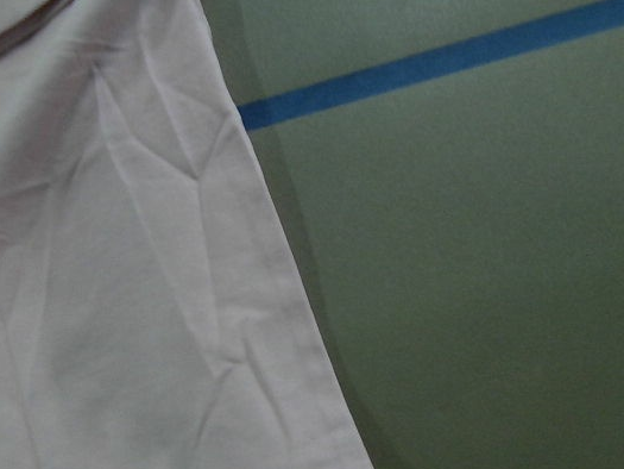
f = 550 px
What's the distance to point (212, 274) from the camera position, in cm?
=> Around 19.2 centimeters
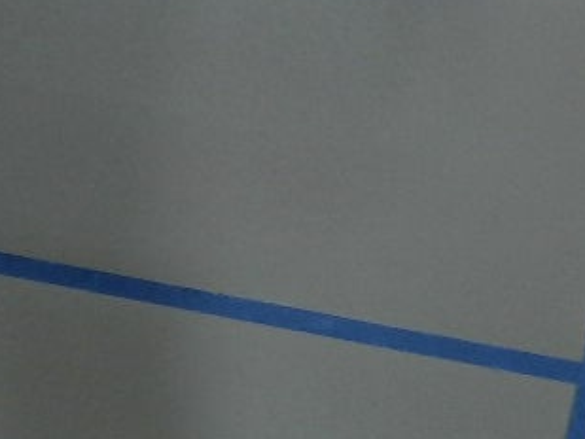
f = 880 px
What's the distance to point (135, 52) from the camera position, in cm?
=> Around 37.3 centimeters
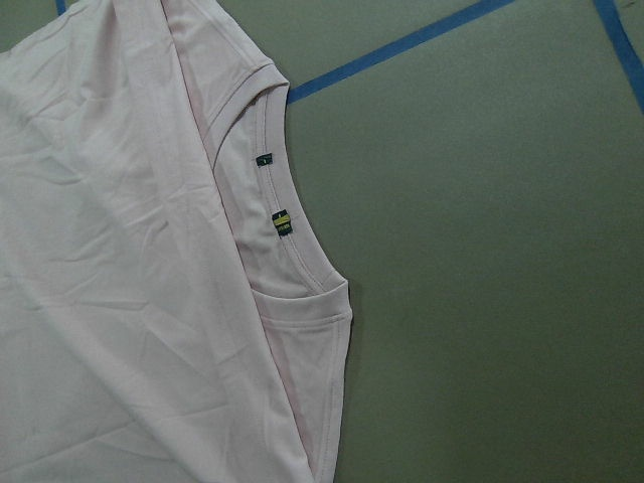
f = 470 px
What's the distance to point (331, 336) from the camera position, in cm?
=> Around 31.2 centimeters
